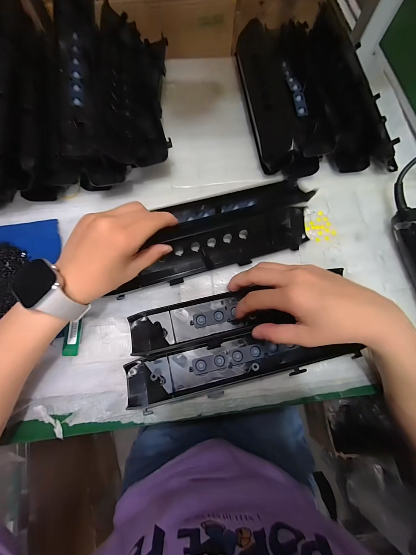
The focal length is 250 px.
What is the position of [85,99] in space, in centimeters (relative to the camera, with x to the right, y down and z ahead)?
(-16.3, -23.7, 32.5)

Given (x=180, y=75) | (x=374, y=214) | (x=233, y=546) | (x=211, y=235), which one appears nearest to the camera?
(x=233, y=546)

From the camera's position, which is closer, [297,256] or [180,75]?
[297,256]

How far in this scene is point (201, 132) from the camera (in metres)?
0.406

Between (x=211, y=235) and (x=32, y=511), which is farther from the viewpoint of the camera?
(x=32, y=511)

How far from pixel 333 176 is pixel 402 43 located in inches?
47.98

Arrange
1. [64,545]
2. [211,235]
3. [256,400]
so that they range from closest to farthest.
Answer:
[256,400] → [211,235] → [64,545]

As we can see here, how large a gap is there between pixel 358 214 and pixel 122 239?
33.0 cm

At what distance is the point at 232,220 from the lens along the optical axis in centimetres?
32.2

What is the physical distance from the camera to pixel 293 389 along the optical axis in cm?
28.7

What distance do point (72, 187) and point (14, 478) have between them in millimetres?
509

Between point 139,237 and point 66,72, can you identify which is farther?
point 66,72

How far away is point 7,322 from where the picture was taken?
23.1 cm

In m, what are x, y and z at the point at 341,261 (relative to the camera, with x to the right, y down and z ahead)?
(0.183, -0.022, 0.335)

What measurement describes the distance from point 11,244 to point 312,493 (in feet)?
1.948

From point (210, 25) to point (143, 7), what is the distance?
20.9cm

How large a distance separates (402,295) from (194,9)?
3.260 feet

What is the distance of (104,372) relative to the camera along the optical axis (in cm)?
28.0

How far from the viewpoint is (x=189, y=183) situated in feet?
1.193

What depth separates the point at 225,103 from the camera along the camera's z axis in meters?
0.418

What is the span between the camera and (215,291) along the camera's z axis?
318mm

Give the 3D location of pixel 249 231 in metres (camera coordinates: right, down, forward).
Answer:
(0.055, -0.061, 0.323)

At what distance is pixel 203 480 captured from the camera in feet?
1.078
